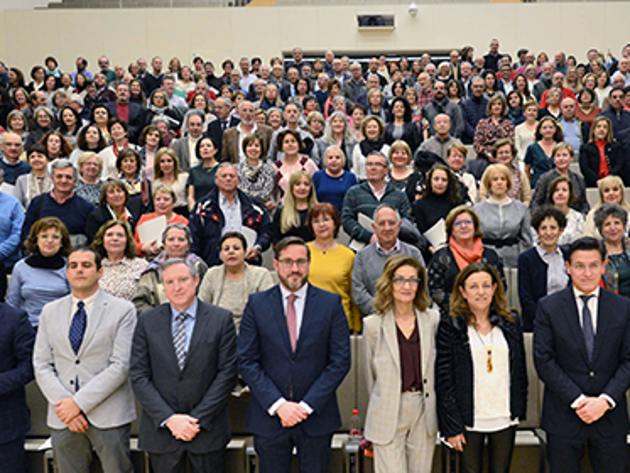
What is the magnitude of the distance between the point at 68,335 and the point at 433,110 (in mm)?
4731

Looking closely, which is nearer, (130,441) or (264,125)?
(130,441)

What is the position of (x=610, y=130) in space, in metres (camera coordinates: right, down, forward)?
(2.38, -0.86, 5.29)

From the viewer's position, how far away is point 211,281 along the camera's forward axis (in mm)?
3430

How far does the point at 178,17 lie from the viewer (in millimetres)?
15289

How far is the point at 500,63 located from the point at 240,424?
22.5ft

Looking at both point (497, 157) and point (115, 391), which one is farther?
point (497, 157)

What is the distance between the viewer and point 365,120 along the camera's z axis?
5.36 metres

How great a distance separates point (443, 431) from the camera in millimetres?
2701

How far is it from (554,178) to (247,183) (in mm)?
2093

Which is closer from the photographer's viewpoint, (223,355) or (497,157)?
(223,355)

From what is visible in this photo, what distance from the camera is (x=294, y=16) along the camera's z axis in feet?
49.8

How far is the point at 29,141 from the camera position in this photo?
6823 mm

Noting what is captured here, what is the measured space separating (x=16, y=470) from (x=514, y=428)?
2.09 m

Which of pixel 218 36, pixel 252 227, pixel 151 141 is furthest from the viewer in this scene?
pixel 218 36

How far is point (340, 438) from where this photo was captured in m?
3.10

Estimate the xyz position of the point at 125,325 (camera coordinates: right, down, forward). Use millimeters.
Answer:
(-776, 375, 2960)

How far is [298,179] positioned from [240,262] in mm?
891

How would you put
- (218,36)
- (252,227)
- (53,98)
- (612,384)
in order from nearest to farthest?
(612,384) → (252,227) → (53,98) → (218,36)

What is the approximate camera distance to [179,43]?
50.0 ft

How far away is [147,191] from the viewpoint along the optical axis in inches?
187

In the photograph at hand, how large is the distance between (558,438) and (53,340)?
209 centimetres

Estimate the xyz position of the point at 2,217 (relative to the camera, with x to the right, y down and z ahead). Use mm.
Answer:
(-1877, -106, 4475)
